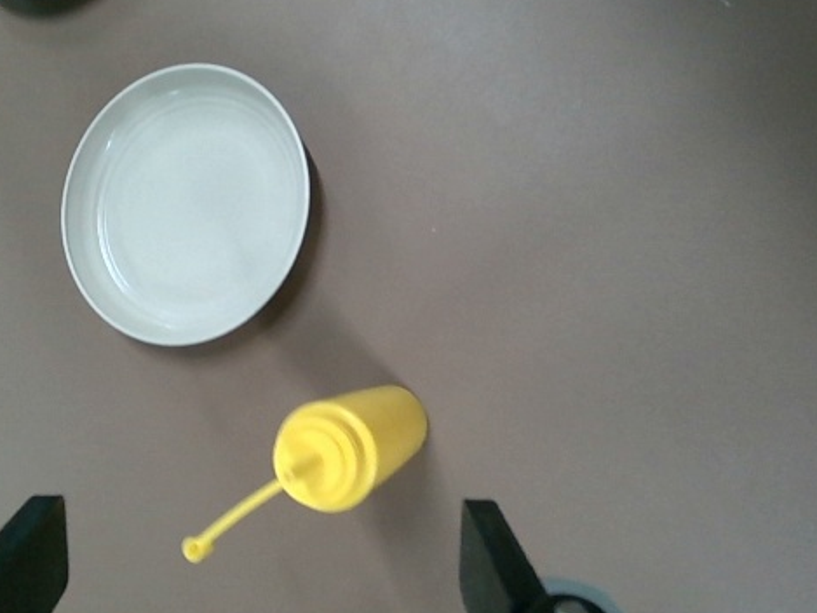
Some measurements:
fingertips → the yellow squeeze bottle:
126 mm
